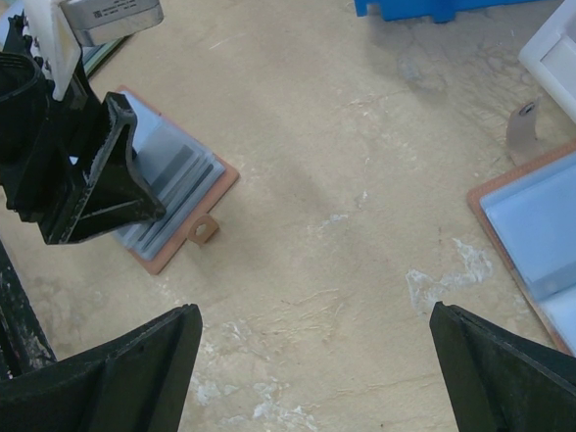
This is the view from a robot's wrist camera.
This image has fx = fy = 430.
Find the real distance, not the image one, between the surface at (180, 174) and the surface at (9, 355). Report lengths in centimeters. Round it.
The distance is about 20 cm.

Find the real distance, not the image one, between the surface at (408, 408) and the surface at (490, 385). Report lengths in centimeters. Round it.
The distance is about 18 cm.

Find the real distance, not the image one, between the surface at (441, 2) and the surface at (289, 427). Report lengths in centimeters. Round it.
The distance is about 32 cm.

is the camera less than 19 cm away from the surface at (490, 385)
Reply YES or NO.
YES

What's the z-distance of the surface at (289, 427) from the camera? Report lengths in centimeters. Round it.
Roughly 27 cm from the viewpoint.

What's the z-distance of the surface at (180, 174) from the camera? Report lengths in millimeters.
Around 336 mm.

